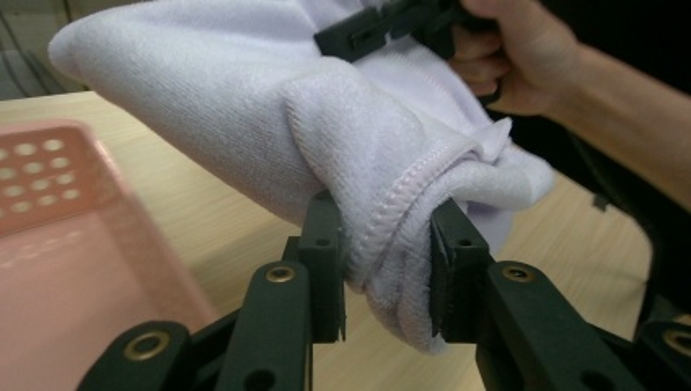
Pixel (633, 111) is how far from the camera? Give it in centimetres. 24.4 centimetres
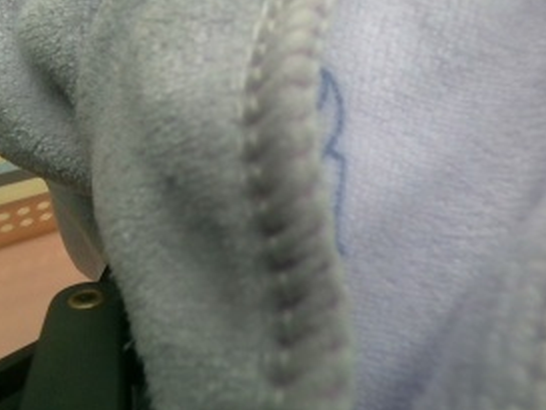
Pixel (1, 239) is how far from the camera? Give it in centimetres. 32.0 centimetres
